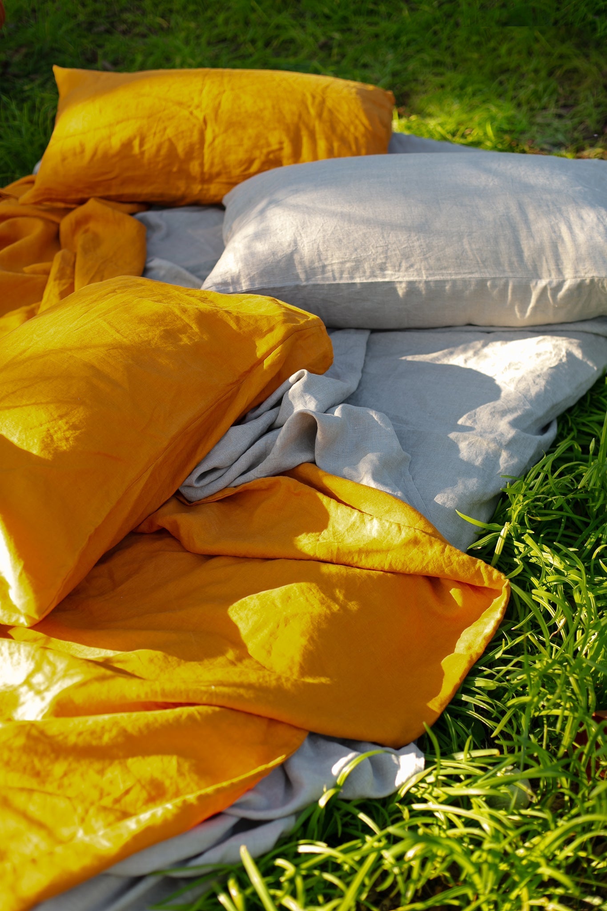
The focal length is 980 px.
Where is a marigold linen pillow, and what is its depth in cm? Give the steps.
Position in the image: (198, 132)
Opposite edges: (46, 151), (389, 110)
Apparent span = sqrt((389 - 46)^2 + (151 - 110)^2) = 345 px
Real span ≈ 64.0 cm
Distance from the camera = focal length * real span / apparent span = 980 * 64.0 / 345 = 181.8 cm
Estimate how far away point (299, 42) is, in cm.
244.8
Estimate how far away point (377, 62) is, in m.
2.388
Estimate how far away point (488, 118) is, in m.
2.162
